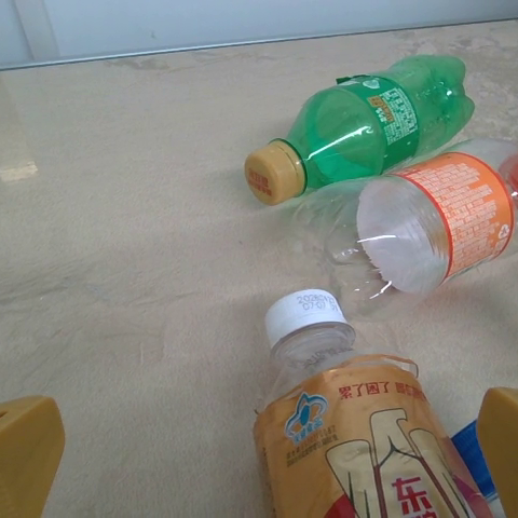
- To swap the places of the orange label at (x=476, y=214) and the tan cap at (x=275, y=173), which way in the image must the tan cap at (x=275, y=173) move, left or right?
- Right
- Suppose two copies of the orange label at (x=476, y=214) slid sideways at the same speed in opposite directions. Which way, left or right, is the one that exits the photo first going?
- Right
